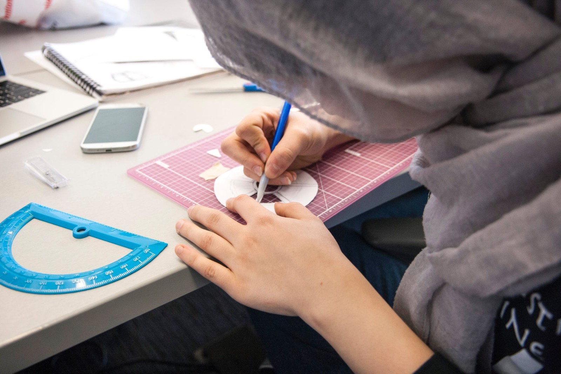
The spiral notebook or the white smartphone: which one is farther away from the camera? The spiral notebook.
For a two-finger grasp, how wide is the white smartphone? Use m. Approximately 0.058 metres.
Camera-to-blue pen @ (274, 144) range? Use m. Approximately 0.547 metres.
Actual length of the pink cutting mat, please. Use m. Approximately 0.278 metres.
Depth of the pink cutting mat from the viewer? Use m. Approximately 0.560 metres.
